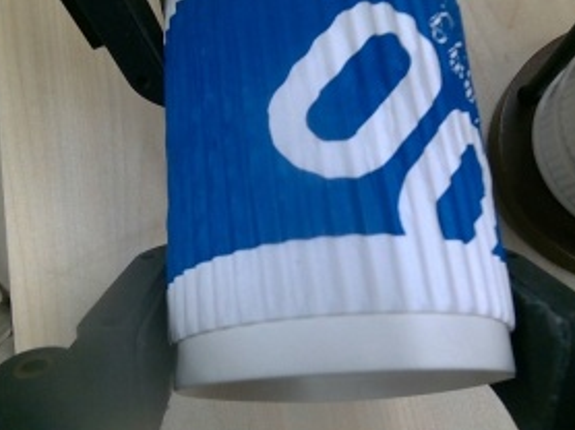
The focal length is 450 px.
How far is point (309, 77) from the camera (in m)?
0.062
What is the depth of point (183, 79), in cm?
7.1
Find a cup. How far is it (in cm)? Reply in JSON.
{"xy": [340, 294], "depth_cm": 5.8}
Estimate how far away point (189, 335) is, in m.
0.068
